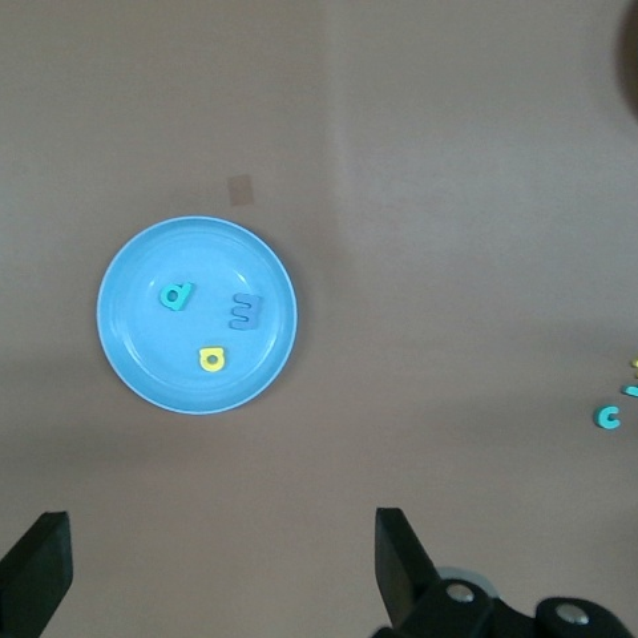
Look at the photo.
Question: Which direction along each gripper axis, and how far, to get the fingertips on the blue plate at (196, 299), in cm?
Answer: left: 5.4 centimeters, up: 5.6 centimeters and forward: 37.2 centimeters

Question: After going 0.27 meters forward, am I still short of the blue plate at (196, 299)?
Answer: yep

